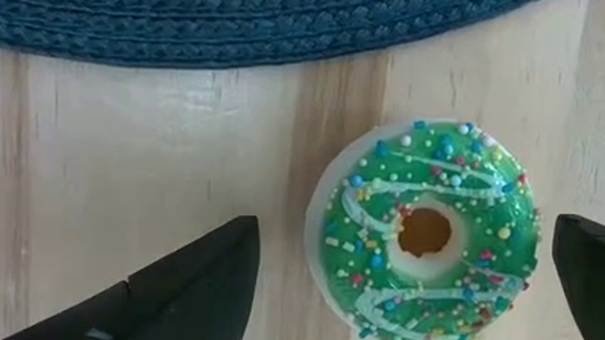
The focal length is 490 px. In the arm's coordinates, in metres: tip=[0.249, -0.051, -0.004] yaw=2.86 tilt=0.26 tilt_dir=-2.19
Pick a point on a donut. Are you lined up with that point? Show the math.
Donut: pixel (423, 228)
Where the gripper would land: (419, 243)
Gap right in the image ≈ 0.001 m
Gap up in the image ≈ 0.004 m
Image right, in the arm's axes = (cos(yaw), sin(yaw)) = (cos(2.86), sin(2.86)) = (-0.961, 0.278)
Image up, in the arm's axes = (-sin(yaw), cos(yaw)) = (-0.278, -0.961)
Move = gap right × image right + gap up × image up = 0.001 × (-0.961, 0.278) + 0.004 × (-0.278, -0.961) = (-0.002, -0.004) m
New position = tip + move = (0.249, -0.051) + (-0.002, -0.004) = (0.247, -0.055) m
Length of the move = √((-0.002)² + (-0.004)²) = 0.004 m
Lined up (within 0.02 m)? 0.004 < 0.02, so yes
